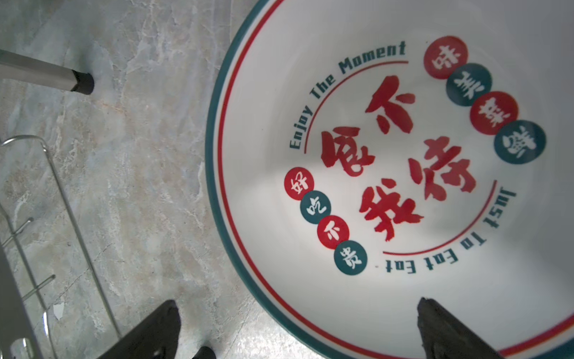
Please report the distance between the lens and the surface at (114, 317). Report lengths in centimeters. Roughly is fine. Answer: 22 centimeters
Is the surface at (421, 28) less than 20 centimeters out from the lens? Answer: yes
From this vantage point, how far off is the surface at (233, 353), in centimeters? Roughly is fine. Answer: 18 centimeters
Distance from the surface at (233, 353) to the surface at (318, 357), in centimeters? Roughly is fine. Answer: 6 centimeters
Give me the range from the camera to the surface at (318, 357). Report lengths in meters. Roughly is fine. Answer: 0.15 meters
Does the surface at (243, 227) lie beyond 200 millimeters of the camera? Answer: no
